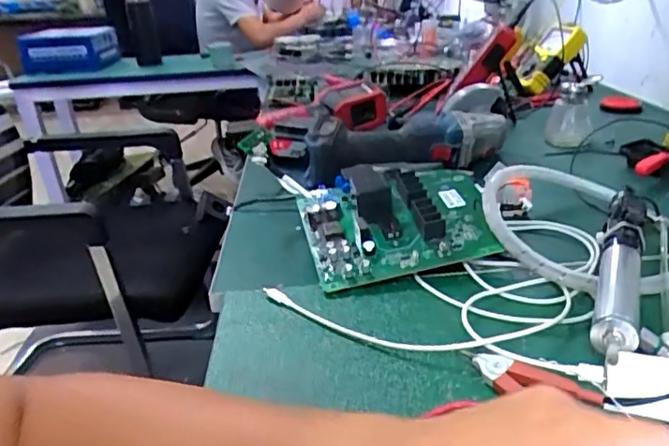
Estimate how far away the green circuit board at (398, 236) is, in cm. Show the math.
Opposite edges: (305, 236), (481, 194)
True size: about 18.2 cm
Size in pixels = sqrt((481 - 305)^2 + (236 - 194)^2) = 181 px
Focal length: about 580 px
Depth = focal length * true size / size in pixels = 580 * 18.2 / 181 = 58.3 cm
